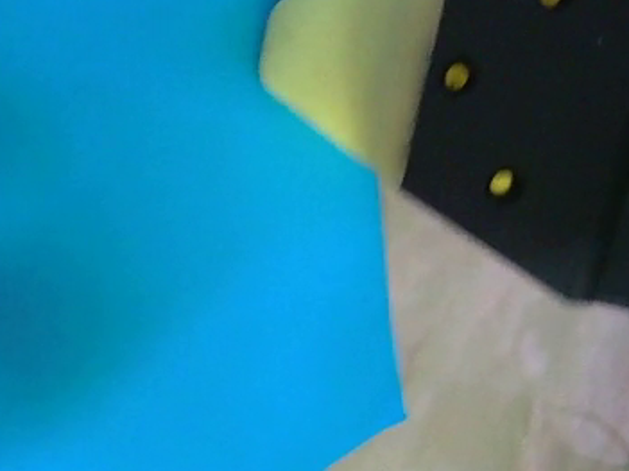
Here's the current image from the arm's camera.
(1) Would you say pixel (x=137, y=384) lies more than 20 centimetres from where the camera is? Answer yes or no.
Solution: No
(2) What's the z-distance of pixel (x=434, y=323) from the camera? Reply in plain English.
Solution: The distance between the camera and pixel (x=434, y=323) comes out to 18.9 centimetres.
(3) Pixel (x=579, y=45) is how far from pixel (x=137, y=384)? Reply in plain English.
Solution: Between pixel (x=137, y=384) and pixel (x=579, y=45), the distance is 8.9 centimetres.
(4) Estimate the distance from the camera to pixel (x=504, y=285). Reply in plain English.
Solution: Looking through the camera, pixel (x=504, y=285) is about 21.4 centimetres away.
